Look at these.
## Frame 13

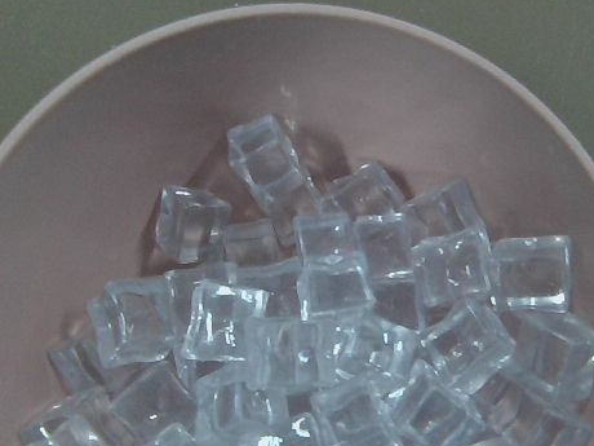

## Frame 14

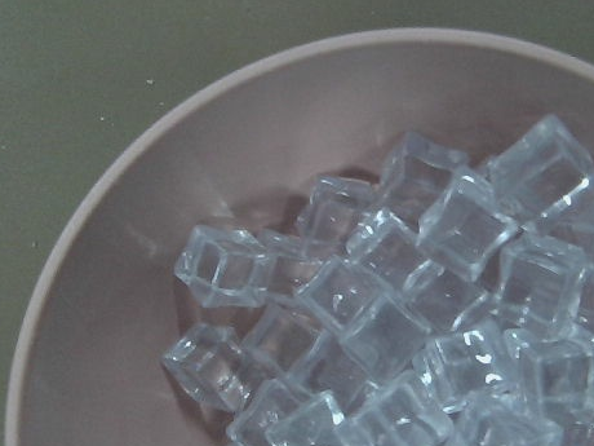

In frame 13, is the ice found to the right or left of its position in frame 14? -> Left.
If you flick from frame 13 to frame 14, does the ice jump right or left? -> Right.
